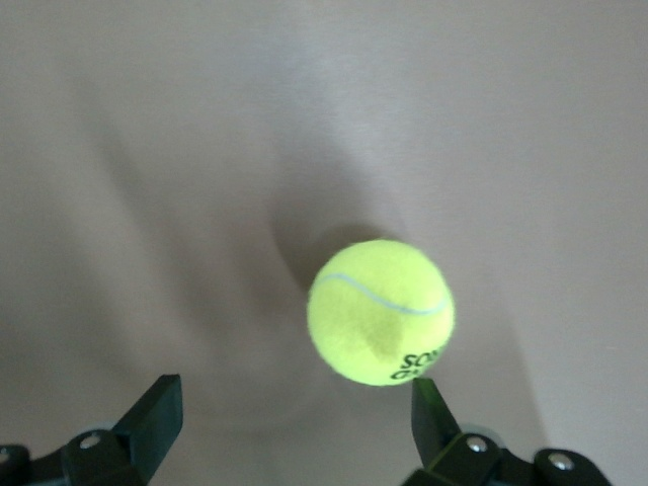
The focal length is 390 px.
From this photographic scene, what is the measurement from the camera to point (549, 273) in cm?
21.9

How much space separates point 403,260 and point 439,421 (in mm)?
69

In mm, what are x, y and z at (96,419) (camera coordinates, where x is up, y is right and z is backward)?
(-101, -133, -225)

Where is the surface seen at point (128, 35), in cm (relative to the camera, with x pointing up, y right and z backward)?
(10.2, -9.7, -18.9)

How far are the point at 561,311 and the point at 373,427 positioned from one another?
0.423 feet

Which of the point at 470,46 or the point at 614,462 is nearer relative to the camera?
the point at 470,46

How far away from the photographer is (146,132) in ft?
0.65

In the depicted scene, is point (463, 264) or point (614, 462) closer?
point (463, 264)

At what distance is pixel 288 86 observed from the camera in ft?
0.64

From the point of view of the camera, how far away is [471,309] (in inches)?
8.71

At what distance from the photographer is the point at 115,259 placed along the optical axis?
0.21 meters

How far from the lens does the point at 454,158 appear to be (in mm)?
206

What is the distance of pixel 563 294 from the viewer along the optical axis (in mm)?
222

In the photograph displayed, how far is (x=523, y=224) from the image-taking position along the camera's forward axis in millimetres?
214

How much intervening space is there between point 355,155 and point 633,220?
15.9 cm

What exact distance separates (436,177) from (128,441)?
0.18 m

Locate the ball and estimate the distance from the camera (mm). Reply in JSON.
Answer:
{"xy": [381, 312], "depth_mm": 159}
